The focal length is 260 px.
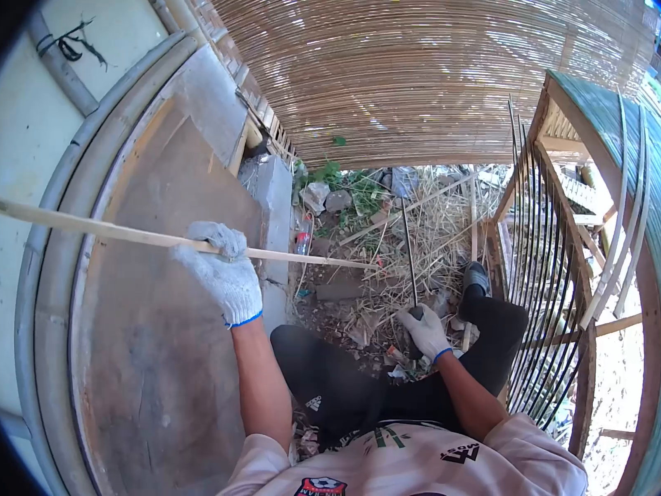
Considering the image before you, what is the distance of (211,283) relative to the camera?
0.277 metres

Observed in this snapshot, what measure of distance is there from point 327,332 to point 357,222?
0.521m

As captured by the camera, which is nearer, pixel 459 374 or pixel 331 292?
pixel 459 374

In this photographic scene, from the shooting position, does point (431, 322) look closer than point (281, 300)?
Yes

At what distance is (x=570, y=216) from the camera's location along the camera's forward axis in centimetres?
42.6

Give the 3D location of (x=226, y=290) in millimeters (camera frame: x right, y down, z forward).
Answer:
(-125, 50, 285)

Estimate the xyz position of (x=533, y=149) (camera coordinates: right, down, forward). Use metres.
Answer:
(0.609, -0.299, 0.543)

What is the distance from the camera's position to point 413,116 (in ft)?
4.342

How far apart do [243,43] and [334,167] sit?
2.381ft

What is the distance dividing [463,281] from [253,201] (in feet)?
3.007

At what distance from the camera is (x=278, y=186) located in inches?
44.06

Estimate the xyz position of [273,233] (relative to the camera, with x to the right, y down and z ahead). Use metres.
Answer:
(-0.231, -0.058, 1.018)

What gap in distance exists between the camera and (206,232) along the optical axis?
0.888ft

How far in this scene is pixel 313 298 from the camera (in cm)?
110.2

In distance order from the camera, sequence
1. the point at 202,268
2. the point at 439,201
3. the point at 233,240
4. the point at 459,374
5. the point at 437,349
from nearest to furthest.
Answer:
the point at 202,268 < the point at 233,240 < the point at 459,374 < the point at 437,349 < the point at 439,201

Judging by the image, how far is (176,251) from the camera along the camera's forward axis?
10.00 inches

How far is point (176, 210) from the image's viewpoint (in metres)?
0.536

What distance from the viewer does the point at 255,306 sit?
0.328 m

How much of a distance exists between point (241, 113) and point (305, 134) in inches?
21.80

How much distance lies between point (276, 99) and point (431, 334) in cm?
138.3

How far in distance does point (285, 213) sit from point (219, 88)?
0.628m

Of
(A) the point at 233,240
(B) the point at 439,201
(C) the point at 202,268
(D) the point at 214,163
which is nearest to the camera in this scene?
(C) the point at 202,268

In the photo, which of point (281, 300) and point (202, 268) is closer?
point (202, 268)
